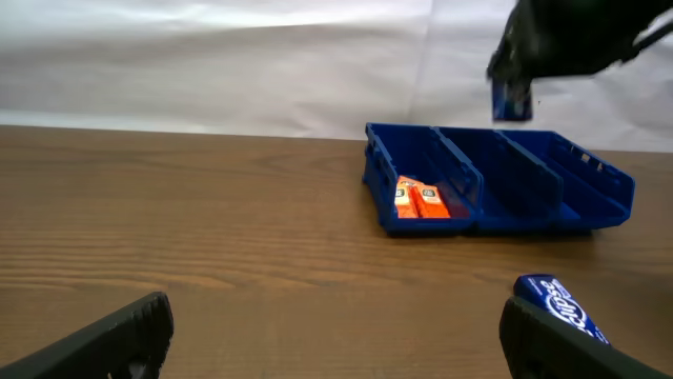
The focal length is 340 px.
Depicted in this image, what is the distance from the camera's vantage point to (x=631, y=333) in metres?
0.304

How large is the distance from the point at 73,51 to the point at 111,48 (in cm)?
5.7

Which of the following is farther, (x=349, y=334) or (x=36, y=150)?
(x=36, y=150)

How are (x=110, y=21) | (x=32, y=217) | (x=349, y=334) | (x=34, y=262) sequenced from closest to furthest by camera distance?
(x=349, y=334), (x=34, y=262), (x=32, y=217), (x=110, y=21)

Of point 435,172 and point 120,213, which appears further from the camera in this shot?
point 435,172

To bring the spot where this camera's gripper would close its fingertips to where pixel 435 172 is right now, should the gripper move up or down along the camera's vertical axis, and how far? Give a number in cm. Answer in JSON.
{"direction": "up", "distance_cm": 6.0}

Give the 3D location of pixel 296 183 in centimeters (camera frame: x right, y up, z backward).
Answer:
(-4.6, 0.9, -47.4)

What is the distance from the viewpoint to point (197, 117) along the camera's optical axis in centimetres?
57.3

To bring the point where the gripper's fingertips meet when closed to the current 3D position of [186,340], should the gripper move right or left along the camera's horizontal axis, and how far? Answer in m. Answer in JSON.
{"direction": "left", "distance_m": 0.110}

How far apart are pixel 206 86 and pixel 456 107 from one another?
429 mm

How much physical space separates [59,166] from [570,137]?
86.5 cm

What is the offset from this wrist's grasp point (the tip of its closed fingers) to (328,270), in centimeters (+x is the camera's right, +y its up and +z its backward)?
(-0.1, -4.3, -24.1)

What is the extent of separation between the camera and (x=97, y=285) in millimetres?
299

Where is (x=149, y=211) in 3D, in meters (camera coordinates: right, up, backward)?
(-0.208, -0.024, -0.394)

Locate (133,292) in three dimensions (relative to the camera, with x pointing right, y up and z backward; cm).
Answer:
(-17.2, -8.9, -29.6)

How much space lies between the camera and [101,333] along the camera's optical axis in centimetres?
7.4

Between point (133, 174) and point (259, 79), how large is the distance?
0.778 feet

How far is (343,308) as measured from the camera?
0.300 m

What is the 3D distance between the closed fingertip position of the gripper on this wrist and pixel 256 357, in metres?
0.190

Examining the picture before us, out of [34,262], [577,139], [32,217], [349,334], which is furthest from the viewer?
[577,139]

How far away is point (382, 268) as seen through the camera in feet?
1.133

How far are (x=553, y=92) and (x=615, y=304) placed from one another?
1.365 ft

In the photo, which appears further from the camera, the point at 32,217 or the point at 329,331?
the point at 32,217

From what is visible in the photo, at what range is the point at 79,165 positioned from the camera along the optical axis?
0.466 meters

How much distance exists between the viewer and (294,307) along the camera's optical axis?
295 millimetres

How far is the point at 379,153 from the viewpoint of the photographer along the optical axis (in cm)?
40.5

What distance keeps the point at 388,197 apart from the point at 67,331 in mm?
307
